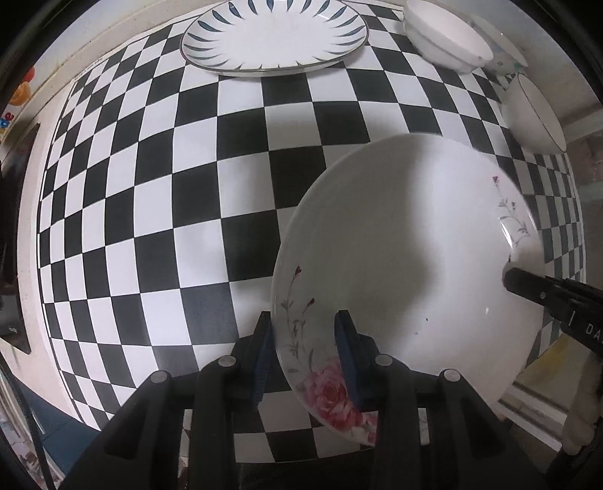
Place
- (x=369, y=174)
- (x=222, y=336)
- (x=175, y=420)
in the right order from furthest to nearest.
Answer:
(x=222, y=336) > (x=369, y=174) > (x=175, y=420)

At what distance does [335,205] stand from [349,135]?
0.081 metres

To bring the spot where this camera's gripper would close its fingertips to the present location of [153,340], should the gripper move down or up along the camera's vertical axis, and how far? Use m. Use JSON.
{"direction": "down", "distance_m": 0.030}

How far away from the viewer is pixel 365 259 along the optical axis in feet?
0.422

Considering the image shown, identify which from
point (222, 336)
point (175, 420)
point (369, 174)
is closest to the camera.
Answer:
point (175, 420)

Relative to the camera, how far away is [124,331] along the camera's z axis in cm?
14.1

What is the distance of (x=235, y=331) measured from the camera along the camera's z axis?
145mm

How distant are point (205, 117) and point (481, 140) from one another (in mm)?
260

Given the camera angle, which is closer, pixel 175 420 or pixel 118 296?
pixel 175 420

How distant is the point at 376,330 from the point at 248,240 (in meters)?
0.100

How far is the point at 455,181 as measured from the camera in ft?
0.358

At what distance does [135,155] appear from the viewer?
14.3 centimetres

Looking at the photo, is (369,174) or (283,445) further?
(283,445)

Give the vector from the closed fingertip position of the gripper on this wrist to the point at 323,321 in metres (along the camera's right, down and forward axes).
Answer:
(0.012, 0.000, -0.008)

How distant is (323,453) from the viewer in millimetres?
148

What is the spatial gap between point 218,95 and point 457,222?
0.205 meters

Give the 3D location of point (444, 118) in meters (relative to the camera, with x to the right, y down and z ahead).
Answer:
(0.134, -0.130, 0.158)

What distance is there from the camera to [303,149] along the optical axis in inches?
5.91

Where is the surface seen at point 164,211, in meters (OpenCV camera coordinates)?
(-0.101, -0.033, 0.144)

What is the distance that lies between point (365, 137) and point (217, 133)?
11.1 centimetres

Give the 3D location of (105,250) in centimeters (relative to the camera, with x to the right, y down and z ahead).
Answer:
(-16.5, -0.6, 14.1)

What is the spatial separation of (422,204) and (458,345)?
0.102m

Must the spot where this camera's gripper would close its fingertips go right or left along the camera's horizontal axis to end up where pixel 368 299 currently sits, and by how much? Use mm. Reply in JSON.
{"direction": "right", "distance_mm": 39}

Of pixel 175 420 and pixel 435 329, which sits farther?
pixel 435 329

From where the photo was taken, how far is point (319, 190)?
0.100 metres

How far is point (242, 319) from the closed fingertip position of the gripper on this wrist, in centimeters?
4.3

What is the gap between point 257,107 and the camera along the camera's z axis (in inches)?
5.86
